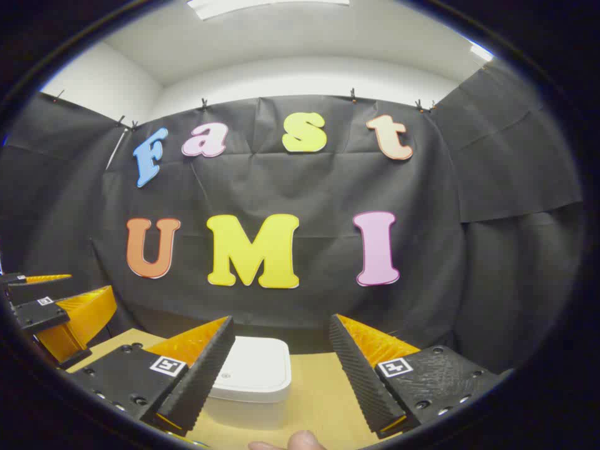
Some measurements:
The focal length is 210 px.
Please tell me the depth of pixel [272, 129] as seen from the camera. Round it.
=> It's roughly 0.81 m from the lens.
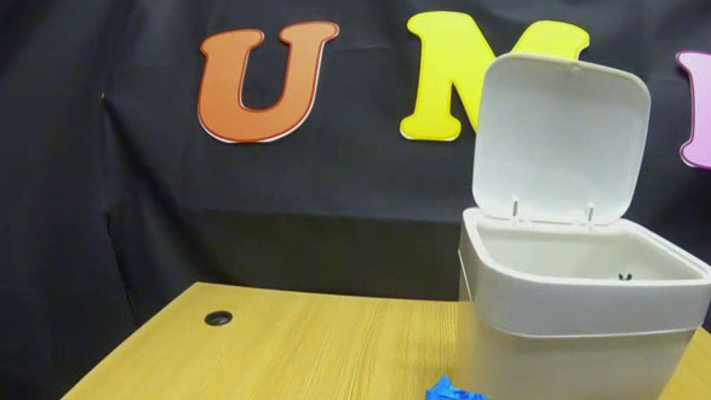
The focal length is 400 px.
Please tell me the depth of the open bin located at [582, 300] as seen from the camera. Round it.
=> It's roughly 0.20 m from the lens.
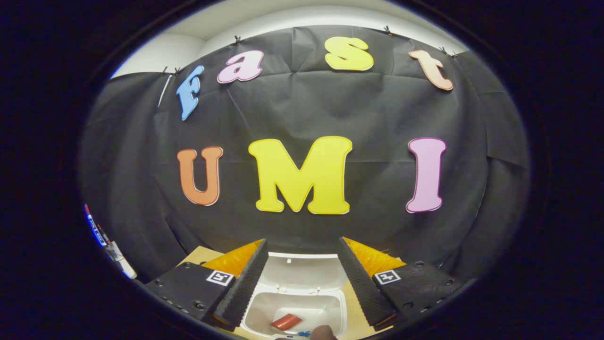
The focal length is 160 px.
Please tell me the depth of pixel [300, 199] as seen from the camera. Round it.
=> It's roughly 0.51 m from the lens.
